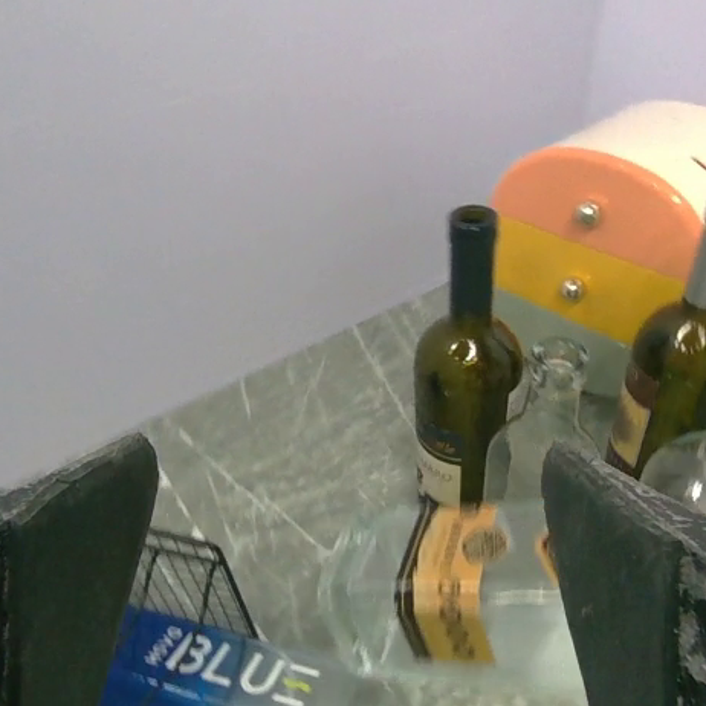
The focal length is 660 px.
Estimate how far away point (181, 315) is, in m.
0.66
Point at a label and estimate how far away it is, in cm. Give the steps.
Pixel: (459, 541)
Edges: (440, 660), (459, 507)
Span in pixels = √((459 − 440)² + (660 − 507)²) = 154 px
Physical span ≈ 6.4 cm
Depth = focal length × physical span ÷ span in pixels = 660 × 6.4 ÷ 154 = 27.4 cm
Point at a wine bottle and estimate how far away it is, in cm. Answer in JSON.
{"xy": [468, 362], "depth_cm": 42.8}
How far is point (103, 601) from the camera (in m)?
0.12
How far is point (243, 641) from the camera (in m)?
0.43
